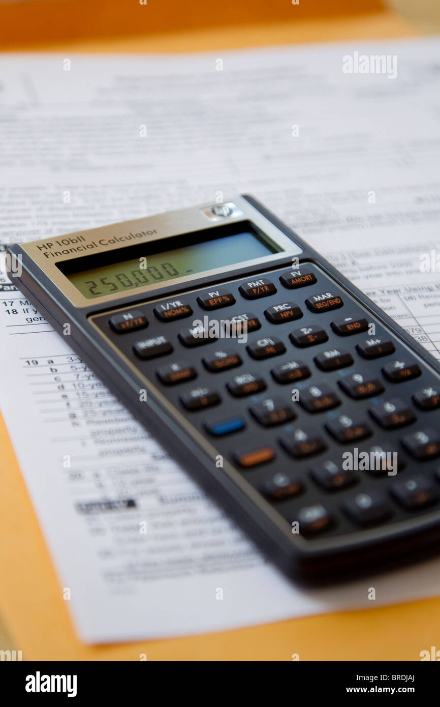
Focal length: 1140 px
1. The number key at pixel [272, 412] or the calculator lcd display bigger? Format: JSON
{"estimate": "calculator lcd display"}
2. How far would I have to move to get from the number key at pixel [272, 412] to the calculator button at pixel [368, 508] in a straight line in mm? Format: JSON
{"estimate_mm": 34}
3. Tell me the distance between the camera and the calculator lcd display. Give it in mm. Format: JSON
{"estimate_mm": 321}
